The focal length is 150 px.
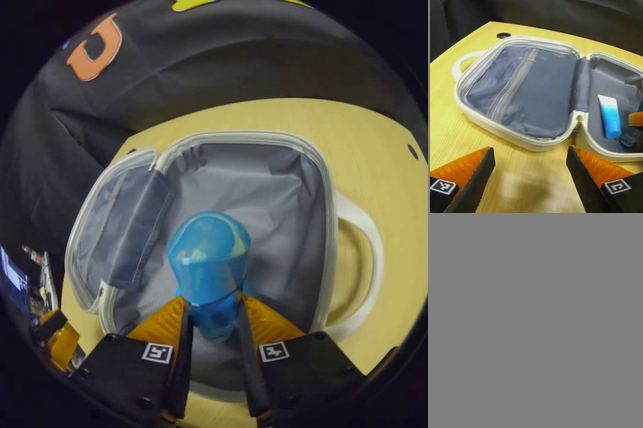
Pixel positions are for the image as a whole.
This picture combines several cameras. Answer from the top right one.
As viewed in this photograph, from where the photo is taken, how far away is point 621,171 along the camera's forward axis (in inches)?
3.65

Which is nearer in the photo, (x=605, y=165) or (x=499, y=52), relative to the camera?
(x=605, y=165)

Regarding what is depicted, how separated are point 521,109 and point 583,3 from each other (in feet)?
1.600

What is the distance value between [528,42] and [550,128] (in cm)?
24.9

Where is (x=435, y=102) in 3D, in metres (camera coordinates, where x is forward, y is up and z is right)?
(0.262, 0.002, -0.210)

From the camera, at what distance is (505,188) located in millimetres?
193

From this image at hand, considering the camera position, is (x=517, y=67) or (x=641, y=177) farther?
(x=517, y=67)

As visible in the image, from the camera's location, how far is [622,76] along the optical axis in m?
0.357

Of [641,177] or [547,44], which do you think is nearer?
[641,177]

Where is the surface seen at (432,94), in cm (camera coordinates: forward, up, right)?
(27.2, 2.1, -22.8)

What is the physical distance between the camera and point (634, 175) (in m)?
0.075

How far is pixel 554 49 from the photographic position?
1.129 ft

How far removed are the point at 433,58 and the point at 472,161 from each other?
2.254 ft

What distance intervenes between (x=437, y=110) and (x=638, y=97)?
0.475 meters

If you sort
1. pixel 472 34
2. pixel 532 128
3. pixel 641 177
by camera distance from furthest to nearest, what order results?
pixel 472 34, pixel 532 128, pixel 641 177

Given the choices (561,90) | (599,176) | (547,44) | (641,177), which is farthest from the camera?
(547,44)

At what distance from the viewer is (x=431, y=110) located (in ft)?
0.817

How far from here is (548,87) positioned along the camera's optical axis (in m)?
0.274

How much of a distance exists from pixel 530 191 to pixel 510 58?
11.61 inches

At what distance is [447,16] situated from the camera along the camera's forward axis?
474 millimetres

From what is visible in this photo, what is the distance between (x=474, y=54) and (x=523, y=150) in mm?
261

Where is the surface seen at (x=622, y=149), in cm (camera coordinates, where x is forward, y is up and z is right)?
(25.0, -10.1, 16.6)

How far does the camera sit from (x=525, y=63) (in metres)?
0.308
